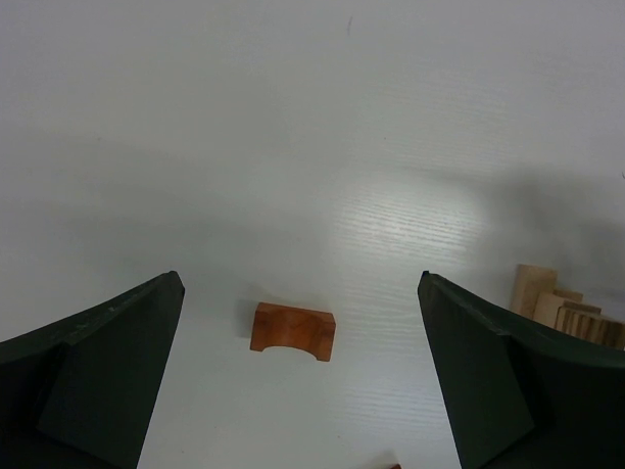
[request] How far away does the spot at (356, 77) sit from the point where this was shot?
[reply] 30.7 cm.
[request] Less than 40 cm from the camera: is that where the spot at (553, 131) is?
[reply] Yep.
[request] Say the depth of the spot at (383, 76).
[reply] 30.8 cm.
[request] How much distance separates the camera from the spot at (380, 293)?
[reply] 31.9 cm.
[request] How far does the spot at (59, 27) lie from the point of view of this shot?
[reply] 29.8 cm.
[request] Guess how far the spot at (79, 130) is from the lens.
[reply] 30.3 cm.
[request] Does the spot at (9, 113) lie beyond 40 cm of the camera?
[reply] Nope.
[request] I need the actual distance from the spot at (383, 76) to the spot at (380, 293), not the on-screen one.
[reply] 17.0 cm.
